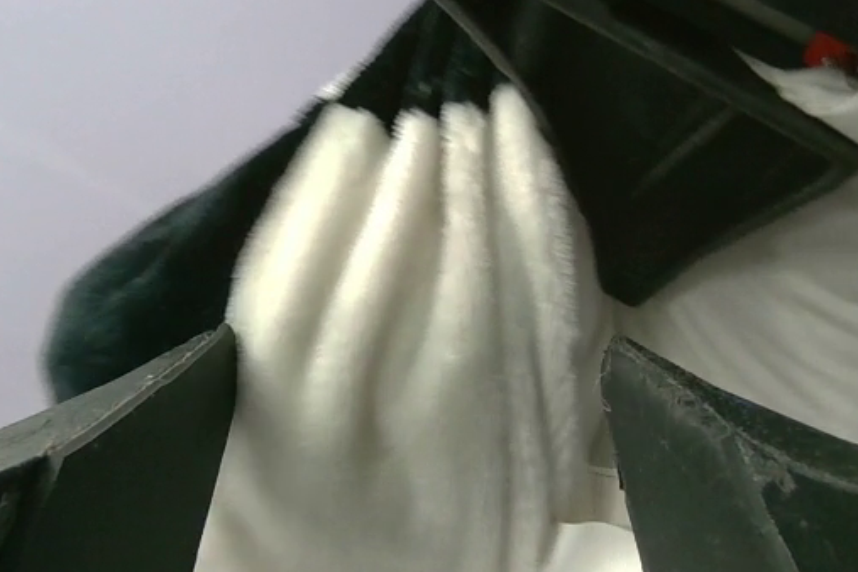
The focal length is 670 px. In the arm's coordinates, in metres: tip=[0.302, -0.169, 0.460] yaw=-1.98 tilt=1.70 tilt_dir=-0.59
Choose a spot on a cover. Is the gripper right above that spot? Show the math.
Cover: pixel (405, 368)
Going straight down, the gripper lands at: (429, 346)
Gap right in the picture ≈ -0.003 m
Gap up in the picture ≈ -0.007 m
Picture right, in the arm's axes = (cos(yaw), sin(yaw)) = (cos(-1.98), sin(-1.98)) = (-0.398, -0.917)
Picture up, in the arm's axes = (-sin(yaw), cos(yaw)) = (0.917, -0.398)
Move = gap right · picture right + gap up · picture up = -0.003 · (-0.398, -0.917) + (-0.007) · (0.917, -0.398) = (-0.005, 0.006) m
New position = tip + move = (0.302, -0.169) + (-0.005, 0.006) = (0.297, -0.163) m
Distance to move = √((-0.005)² + 0.006²) = 0.008 m
Lined up (within 0.02 m)? 0.008 < 0.02, so yes
